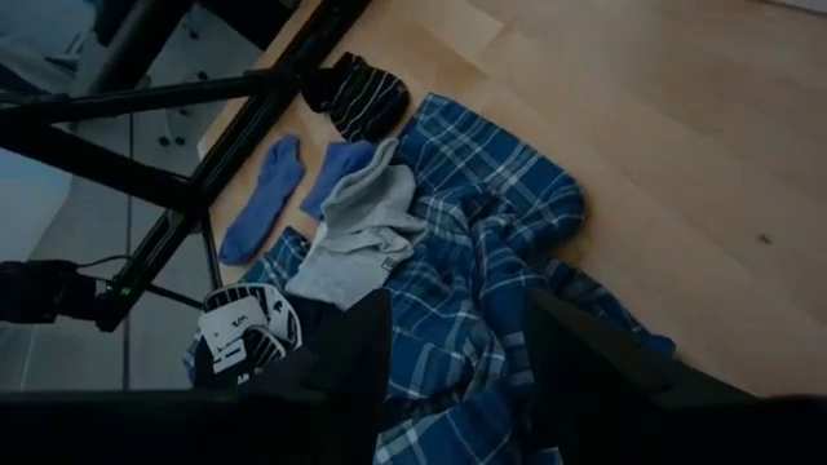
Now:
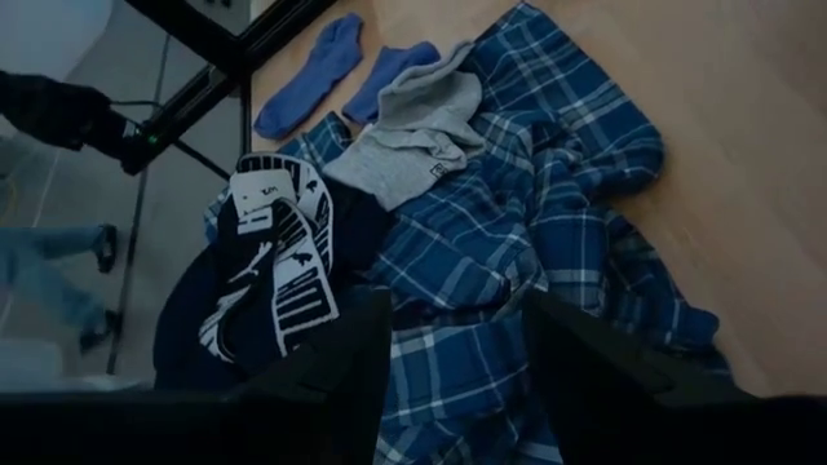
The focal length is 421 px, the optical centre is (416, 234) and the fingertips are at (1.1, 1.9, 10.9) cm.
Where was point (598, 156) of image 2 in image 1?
[528, 214]
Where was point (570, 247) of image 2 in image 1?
[517, 309]
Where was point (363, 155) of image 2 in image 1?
[320, 266]
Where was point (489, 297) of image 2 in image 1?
[456, 377]
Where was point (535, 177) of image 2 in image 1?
[475, 249]
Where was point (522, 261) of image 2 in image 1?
[475, 336]
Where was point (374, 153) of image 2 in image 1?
[329, 261]
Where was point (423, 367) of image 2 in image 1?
[412, 463]
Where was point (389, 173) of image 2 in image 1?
[345, 278]
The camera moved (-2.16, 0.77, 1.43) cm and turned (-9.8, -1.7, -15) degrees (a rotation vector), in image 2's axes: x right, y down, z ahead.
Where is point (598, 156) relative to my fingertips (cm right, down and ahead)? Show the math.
Same point in image 1: (528, 214)
Lens distortion: small
With the camera's turn undone = (528, 214) rotated by (9.8, 1.7, 15) degrees = (554, 173)
Shift in x = 554 − 598 = -44 px
Pixels from centre = 554 − 416 = 138 px
Depth = (focal length × move right − pixels from centre × move ahead) ÷ shift = (421 × (-2.16) − 138 × 1.43) ÷ (-44) = (-909.36 − 197.34) ÷ (-44) = -1106.7 ÷ (-44) = 25.2 cm
Right of the camera = (x − centre x) × depth ÷ focal length = (598 − 416) × 25.2 ÷ 421 = 10.9 cm
Down from the camera = (y − centre y) × depth ÷ focal length = (156 − 234) × 25.2 ÷ 421 = -4.7 cm
Offset = (right, down, depth) − fingertips = (10.9, -4.7, 25.2) − (1.1, 1.9, 10.9) = (9.8, -6.6, 14.3) cm
Would the fingertips close on that exact spot? no
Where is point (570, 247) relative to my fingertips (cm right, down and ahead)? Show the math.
Same point in image 1: (517, 309)
Lens distortion: small
With the camera's turn undone = (517, 309) rotated by (9.8, 1.7, 15) degrees = (515, 262)
Shift in x = 515 − 570 = -55 px
Pixels from centre = 515 − 416 = 99 px
Depth = (focal length × move right − pixels from centre × move ahead) ÷ shift = (421 × (-2.16) − 99 × 1.43) ÷ (-55) = (-909.36 − 141.57) ÷ (-55) = -1050.93 ÷ (-55) = 19.1 cm
Right of the camera = (x − centre x) × depth ÷ focal length = (570 − 416) × 19.1 ÷ 421 = 7.0 cm
Down from the camera = (y − centre y) × depth ÷ focal length = (247 − 234) × 19.1 ÷ 421 = 0.6 cm
Offset = (right, down, depth) − fingertips = (7.0, 0.6, 19.1) − (1.1, 1.9, 10.9) = (5.9, -1.3, 8.2) cm
Would the fingertips close on that exact spot? no
